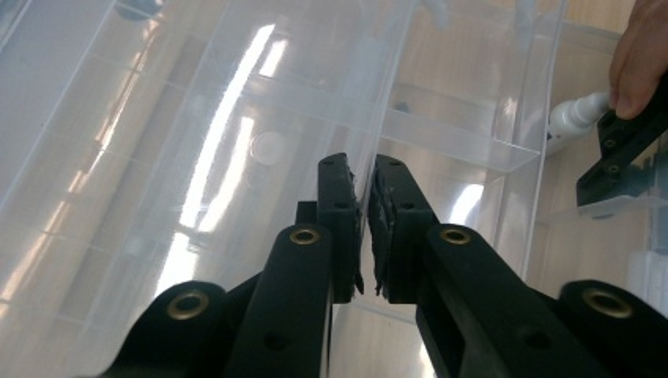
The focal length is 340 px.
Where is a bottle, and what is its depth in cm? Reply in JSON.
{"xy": [575, 114], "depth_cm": 24.4}
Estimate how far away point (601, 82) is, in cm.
32.3
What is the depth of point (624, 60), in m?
0.20
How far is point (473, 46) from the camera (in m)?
0.33
